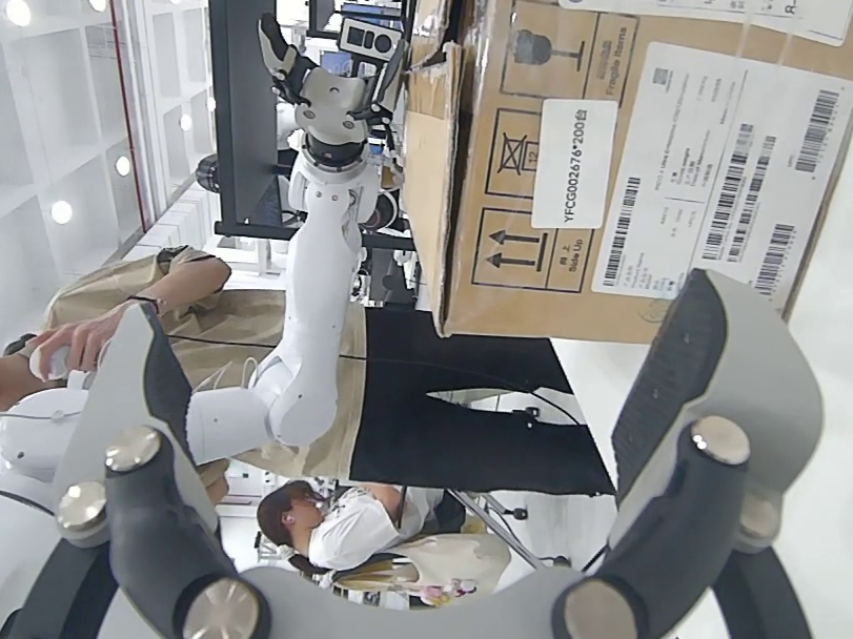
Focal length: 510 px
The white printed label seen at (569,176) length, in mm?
Best guess, 52 millimeters.
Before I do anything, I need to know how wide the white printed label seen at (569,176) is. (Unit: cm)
Probably around 2.9 centimeters.
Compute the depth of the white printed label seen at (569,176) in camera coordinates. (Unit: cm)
20.3 centimeters or so.
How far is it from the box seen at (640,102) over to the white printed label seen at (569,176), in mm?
Best guess: 39 millimeters.
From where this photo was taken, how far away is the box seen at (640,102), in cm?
Close to 19.4 centimeters.
